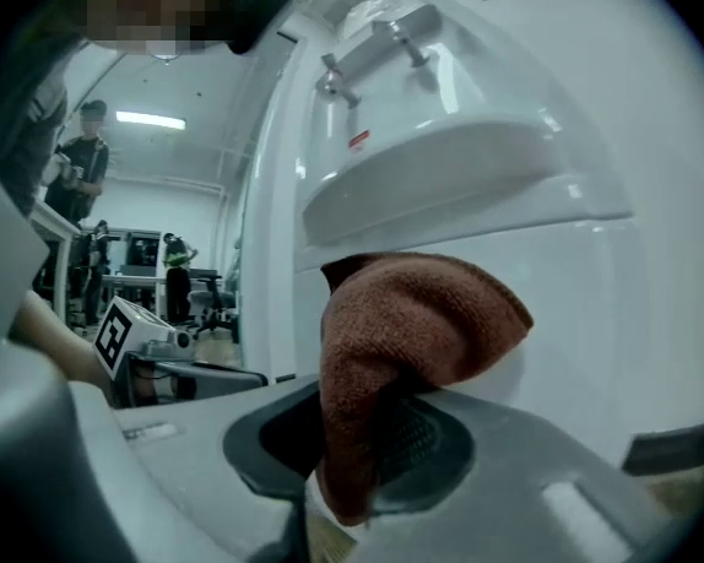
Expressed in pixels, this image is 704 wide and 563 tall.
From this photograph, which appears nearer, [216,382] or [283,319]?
[216,382]

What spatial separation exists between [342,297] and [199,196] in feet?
16.213

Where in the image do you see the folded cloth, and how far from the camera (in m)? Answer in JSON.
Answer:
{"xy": [407, 353], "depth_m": 0.071}

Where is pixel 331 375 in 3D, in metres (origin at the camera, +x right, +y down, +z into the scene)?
(-0.009, 0.041, 0.074)

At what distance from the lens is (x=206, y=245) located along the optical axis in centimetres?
330.1

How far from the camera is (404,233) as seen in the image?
113mm

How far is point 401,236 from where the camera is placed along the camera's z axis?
0.377 feet

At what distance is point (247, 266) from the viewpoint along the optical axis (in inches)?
22.44

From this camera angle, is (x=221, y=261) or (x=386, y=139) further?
(x=221, y=261)

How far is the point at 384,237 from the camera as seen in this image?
126 millimetres

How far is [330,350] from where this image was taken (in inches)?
3.08

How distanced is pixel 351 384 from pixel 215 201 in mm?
4882

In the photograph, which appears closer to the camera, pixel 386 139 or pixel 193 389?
pixel 193 389

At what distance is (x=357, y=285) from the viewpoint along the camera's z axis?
0.091m

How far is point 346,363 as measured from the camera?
7.3 centimetres

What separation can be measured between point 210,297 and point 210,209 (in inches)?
116.37

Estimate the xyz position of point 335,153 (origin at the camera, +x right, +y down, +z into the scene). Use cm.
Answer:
(-2.2, -17.0, 21.8)

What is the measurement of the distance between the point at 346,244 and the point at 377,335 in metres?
0.095
